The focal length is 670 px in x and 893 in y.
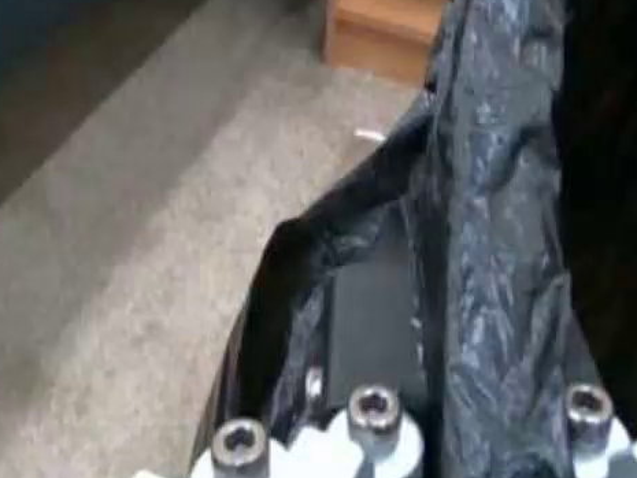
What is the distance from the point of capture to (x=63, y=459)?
53.5cm

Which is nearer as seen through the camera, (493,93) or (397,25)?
(493,93)

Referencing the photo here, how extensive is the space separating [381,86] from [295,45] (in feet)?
0.474

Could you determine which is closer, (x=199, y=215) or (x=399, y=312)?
(x=399, y=312)

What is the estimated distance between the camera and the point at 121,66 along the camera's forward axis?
0.912m

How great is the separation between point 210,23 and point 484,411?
969 millimetres

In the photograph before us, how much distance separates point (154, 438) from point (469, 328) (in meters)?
0.493

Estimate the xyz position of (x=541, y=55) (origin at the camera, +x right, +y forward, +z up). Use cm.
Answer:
(4.0, 11.6, 2.4)

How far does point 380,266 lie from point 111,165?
2.308ft

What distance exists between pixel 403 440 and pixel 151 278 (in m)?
0.598

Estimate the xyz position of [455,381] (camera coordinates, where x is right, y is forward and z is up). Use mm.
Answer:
(19, 91, -15)

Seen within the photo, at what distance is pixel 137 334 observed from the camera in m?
0.618

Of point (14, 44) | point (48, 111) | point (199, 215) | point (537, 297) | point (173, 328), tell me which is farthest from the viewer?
point (48, 111)

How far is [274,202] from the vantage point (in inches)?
29.57

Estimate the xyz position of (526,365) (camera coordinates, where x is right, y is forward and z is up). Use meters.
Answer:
(0.029, 0.090, -0.013)

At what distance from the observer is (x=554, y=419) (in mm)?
87

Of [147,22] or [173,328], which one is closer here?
[173,328]

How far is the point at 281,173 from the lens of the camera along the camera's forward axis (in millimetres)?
785

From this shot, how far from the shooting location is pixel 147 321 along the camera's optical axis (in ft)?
2.069

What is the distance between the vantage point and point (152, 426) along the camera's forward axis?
0.557 meters

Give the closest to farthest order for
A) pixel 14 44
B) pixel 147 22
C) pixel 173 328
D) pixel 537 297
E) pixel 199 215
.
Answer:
pixel 537 297
pixel 14 44
pixel 173 328
pixel 199 215
pixel 147 22

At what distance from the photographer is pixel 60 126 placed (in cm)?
81.5

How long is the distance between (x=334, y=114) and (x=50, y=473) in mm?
487
